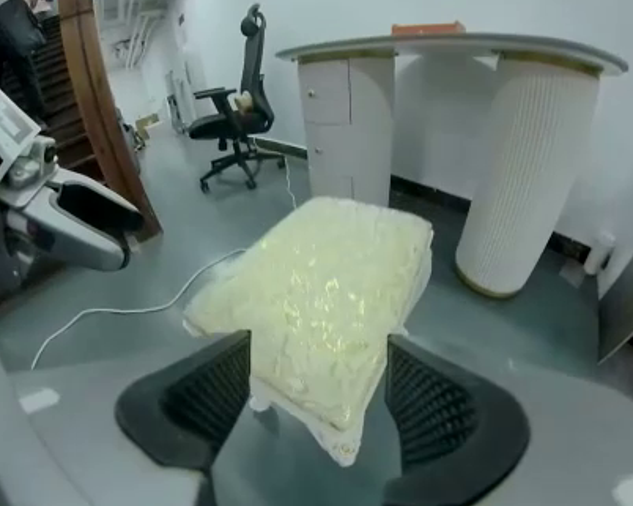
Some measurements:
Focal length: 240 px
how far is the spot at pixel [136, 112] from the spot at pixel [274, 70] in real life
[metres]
6.245 metres
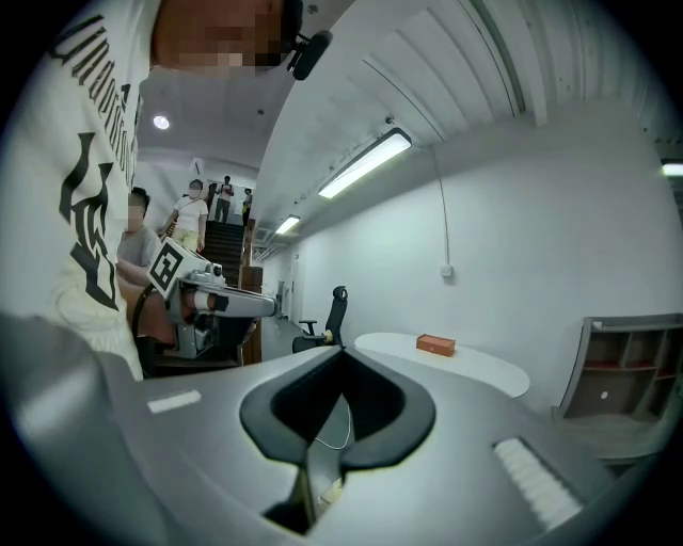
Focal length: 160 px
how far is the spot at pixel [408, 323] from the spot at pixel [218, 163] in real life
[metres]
7.145 metres
